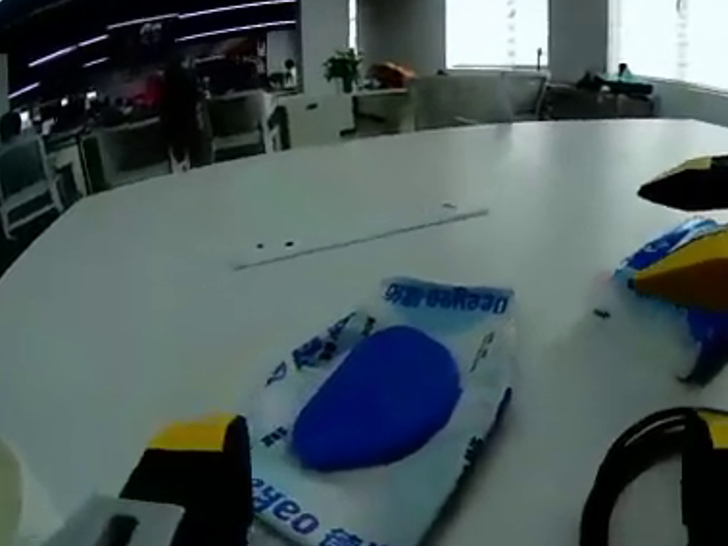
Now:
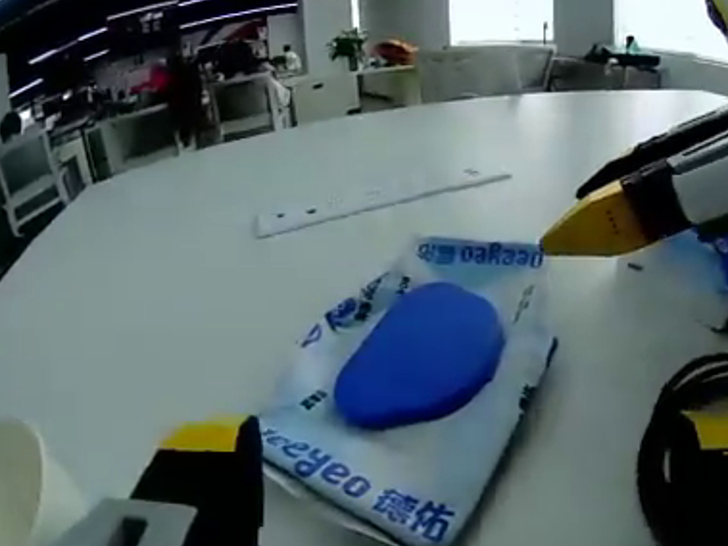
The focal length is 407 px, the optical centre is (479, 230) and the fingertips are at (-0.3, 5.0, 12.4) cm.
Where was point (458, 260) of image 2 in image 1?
[423, 303]
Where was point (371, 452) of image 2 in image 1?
[321, 493]
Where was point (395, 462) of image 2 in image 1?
[342, 504]
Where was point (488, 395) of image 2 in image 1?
[438, 443]
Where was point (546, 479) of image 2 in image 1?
[488, 527]
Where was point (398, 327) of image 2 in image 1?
[359, 369]
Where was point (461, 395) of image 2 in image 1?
[414, 440]
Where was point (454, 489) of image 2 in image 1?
[397, 532]
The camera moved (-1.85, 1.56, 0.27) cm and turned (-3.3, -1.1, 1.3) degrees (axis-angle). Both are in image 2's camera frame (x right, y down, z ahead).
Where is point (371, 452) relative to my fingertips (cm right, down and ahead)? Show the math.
In image 1: (321, 493)
Lens distortion: too large to triangulate
Depth ≈ 14.5 cm
Right of the camera ≈ -4.4 cm
Down from the camera ≈ 9.1 cm
Offset = (right, down, depth) - fingertips = (-4.4, 9.1, 14.5) - (-0.3, 5.0, 12.4) = (-4.1, 4.1, 2.1) cm
Between the fingers? no
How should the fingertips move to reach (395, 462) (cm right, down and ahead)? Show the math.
In image 1: (342, 504)
Lens distortion: too large to triangulate
Depth ≈ 14.2 cm
Right of the camera ≈ -3.4 cm
Down from the camera ≈ 9.3 cm
Offset = (right, down, depth) - fingertips = (-3.4, 9.3, 14.2) - (-0.3, 5.0, 12.4) = (-3.1, 4.3, 1.8) cm
Between the fingers? no
